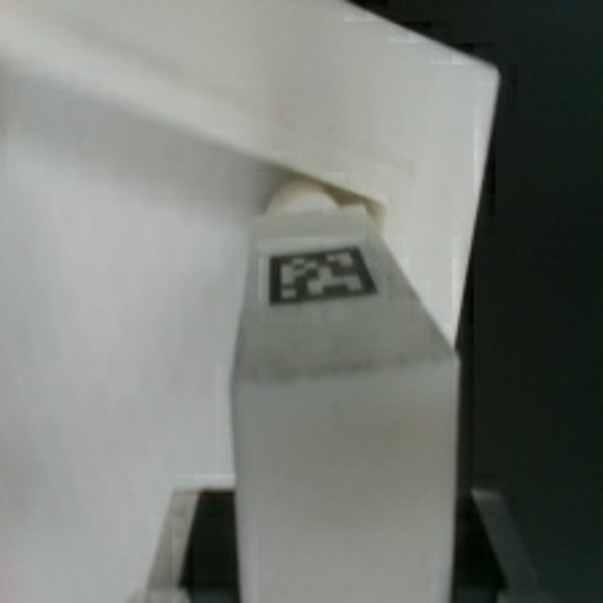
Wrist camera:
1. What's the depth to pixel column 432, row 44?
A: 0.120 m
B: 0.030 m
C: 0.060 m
A
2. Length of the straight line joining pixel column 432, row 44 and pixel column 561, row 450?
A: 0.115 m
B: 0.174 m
A
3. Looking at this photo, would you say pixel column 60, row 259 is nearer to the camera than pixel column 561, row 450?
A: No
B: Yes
B
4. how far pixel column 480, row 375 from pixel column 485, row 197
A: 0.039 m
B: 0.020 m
A
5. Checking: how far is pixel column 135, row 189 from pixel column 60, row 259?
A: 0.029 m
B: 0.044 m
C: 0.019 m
A
